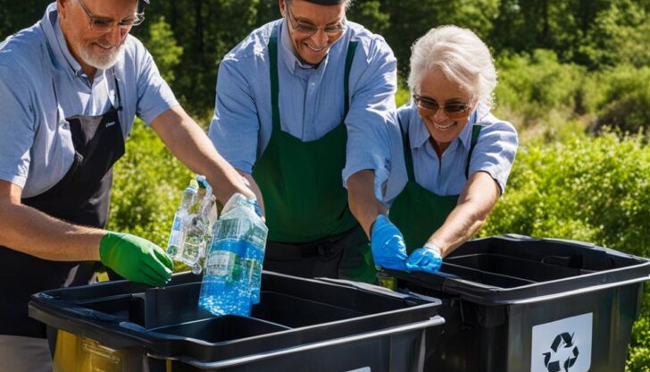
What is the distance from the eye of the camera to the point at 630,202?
5331 mm

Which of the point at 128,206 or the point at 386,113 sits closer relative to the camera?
the point at 386,113

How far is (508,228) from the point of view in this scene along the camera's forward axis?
592 centimetres

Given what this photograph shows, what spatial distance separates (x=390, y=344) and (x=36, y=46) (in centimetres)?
127

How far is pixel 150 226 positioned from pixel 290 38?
11.3 ft

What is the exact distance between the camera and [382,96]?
323cm

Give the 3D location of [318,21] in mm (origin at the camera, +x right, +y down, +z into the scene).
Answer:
(-21, -520, 2985)

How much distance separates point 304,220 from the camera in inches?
134

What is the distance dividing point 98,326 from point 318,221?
1.45m

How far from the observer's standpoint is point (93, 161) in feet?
9.05

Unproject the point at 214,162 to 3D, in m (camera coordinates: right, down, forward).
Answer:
(-0.33, -0.07, 2.85)

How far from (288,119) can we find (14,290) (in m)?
1.08

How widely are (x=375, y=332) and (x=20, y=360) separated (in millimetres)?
1189

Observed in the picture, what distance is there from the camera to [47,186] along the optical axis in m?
2.66

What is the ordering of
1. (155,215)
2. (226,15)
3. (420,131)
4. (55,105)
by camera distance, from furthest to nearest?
(226,15), (155,215), (420,131), (55,105)

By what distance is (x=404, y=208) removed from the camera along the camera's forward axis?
3245 mm

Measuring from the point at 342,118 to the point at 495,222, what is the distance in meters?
3.01

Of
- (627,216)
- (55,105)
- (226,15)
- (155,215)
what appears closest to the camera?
(55,105)

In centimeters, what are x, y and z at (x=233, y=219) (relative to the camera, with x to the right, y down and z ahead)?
(-24, 9, 250)

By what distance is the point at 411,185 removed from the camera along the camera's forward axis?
321 centimetres

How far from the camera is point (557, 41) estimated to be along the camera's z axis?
1251 inches

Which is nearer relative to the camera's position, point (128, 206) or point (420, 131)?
point (420, 131)

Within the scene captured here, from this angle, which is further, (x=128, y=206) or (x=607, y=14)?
(x=607, y=14)
